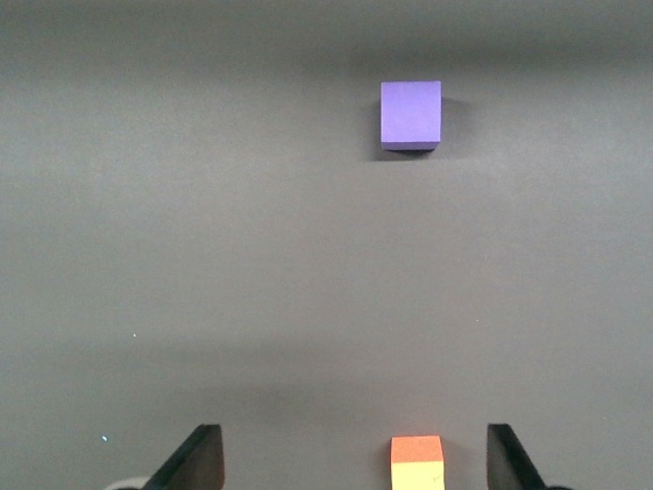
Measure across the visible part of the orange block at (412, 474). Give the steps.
Real size ~ 6.1 cm
Opposite edges: (390, 475), (443, 473)
Apparent size = sqrt((443 - 390)**2 + (475 - 473)**2) = 53 px
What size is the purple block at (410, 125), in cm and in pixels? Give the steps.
Real size ~ 6.8 cm
Opposite edges: (410, 82), (410, 150)
Apparent size = 150 - 82 = 68 px
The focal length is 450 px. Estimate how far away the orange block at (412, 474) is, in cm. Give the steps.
Distance from the camera = focal length * real size / apparent size = 450 * 6.1 / 53 = 51.8 cm
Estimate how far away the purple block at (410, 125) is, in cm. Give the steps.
Distance from the camera = focal length * real size / apparent size = 450 * 6.8 / 68 = 45.0 cm
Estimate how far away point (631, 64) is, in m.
0.493
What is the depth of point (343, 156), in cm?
52.2
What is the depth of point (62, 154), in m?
0.538
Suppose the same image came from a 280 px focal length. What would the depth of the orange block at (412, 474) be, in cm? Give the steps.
Distance from the camera = focal length * real size / apparent size = 280 * 6.1 / 53 = 32.2 cm
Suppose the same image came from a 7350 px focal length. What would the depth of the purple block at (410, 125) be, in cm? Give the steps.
Distance from the camera = focal length * real size / apparent size = 7350 * 6.8 / 68 = 735.0 cm
